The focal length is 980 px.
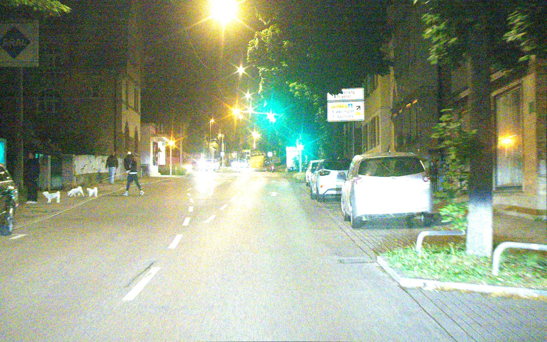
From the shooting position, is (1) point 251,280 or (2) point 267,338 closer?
(2) point 267,338

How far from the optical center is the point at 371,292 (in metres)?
11.0

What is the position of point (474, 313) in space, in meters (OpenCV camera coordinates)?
(1.97, 1.42, 9.51)

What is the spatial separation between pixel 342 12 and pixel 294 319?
34.8 meters

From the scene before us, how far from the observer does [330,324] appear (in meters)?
8.93

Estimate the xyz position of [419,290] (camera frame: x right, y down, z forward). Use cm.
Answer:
(169, 139, 1116)

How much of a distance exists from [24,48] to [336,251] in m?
22.7

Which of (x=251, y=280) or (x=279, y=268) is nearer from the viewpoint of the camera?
(x=251, y=280)

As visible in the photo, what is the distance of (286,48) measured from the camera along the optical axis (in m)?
38.9

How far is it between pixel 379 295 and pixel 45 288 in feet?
12.5

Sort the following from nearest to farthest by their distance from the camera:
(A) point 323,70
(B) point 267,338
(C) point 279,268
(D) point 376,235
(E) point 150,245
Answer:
1. (B) point 267,338
2. (C) point 279,268
3. (E) point 150,245
4. (D) point 376,235
5. (A) point 323,70

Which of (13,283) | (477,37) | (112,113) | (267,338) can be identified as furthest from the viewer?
(112,113)

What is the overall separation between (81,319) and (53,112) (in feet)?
149

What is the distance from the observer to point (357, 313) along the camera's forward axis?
9.56 metres

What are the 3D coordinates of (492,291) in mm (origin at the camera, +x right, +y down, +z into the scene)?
(2380, 1322, 10515)

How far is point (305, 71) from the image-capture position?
3923 centimetres

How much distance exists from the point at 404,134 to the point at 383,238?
26.1 m

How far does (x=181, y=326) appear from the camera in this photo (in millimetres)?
8820

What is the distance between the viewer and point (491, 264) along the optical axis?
12120 mm

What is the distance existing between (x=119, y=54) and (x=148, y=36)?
28.4 feet

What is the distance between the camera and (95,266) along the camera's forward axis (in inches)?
530

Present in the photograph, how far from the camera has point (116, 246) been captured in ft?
54.7

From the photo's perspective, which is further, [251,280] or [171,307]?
[251,280]
